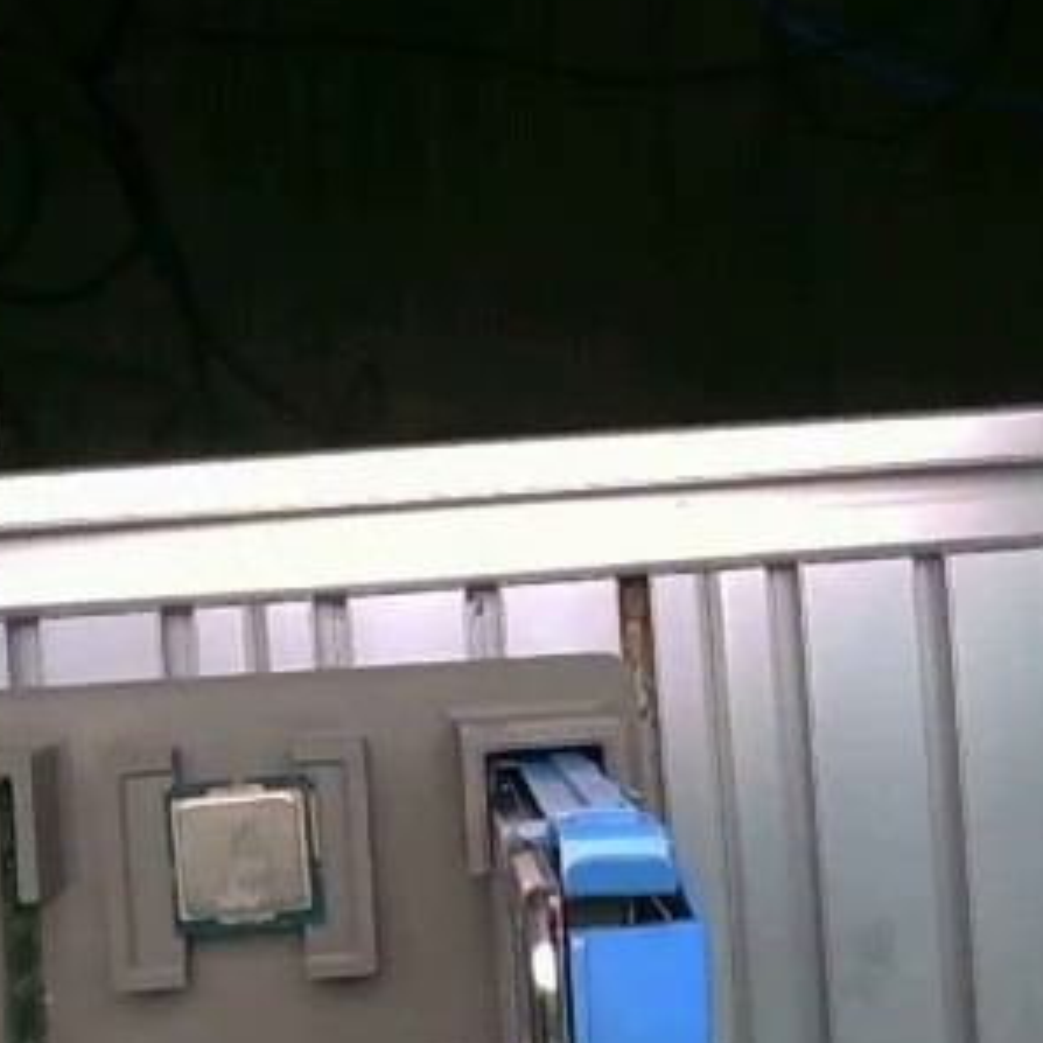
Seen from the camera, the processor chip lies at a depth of 340 mm.
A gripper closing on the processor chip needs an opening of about 34 mm.
